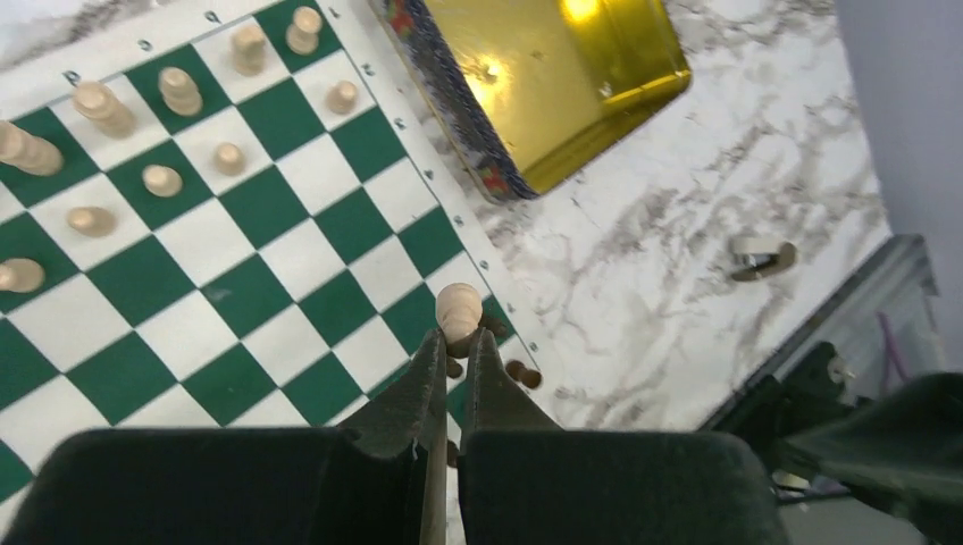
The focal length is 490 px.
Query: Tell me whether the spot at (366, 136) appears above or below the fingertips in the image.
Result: In the image, the spot at (366, 136) is above the fingertips.
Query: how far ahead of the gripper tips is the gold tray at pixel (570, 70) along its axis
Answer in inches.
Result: Close to 10.8 in.
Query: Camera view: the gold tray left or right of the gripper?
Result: Should be right.
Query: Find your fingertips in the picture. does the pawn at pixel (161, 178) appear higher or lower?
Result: In the picture, the pawn at pixel (161, 178) appears higher than the fingertips.
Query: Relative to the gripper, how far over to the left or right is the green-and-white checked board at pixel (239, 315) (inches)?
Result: Roughly 5.3 in left.
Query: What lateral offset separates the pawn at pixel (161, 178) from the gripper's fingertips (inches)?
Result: For the pawn at pixel (161, 178): 6.2 in left.
